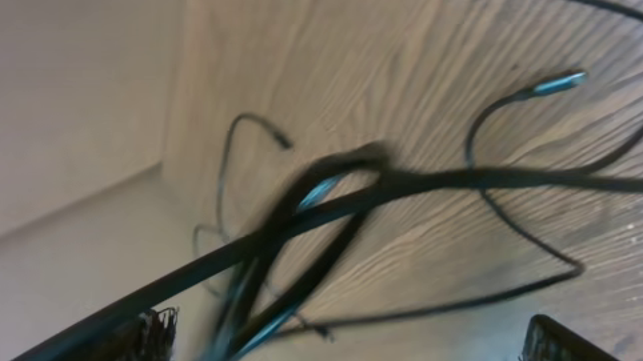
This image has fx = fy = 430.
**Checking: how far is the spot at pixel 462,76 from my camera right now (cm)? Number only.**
31.1

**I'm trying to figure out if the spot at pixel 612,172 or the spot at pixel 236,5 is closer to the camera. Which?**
spot at pixel 612,172

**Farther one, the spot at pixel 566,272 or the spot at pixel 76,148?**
spot at pixel 76,148

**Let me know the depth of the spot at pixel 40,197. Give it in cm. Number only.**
70.2

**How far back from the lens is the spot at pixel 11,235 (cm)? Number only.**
73.6

